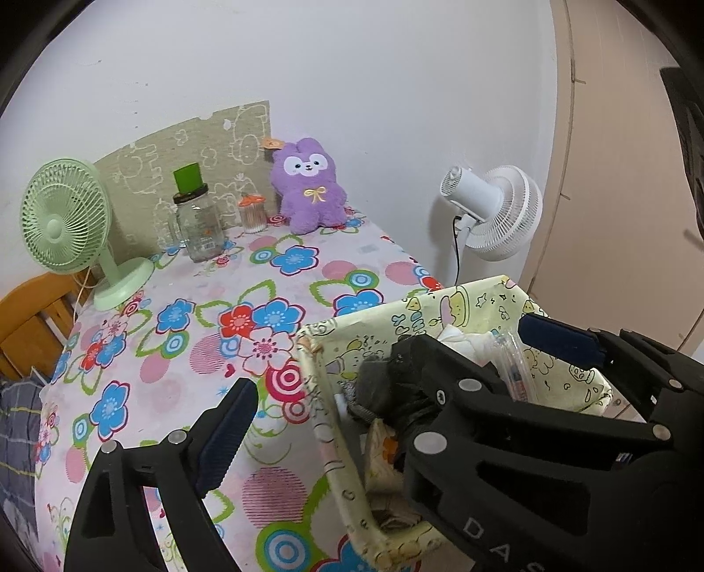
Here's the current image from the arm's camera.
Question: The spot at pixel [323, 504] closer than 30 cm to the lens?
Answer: Yes.

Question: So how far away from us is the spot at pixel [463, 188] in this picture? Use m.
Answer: 0.570 m.

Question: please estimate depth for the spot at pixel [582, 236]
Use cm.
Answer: 75.0 cm.

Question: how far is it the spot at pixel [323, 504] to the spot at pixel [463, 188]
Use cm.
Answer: 66.0 cm.

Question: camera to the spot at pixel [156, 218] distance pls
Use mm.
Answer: 478 mm.

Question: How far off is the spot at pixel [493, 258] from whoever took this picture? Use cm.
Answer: 65.2 cm.

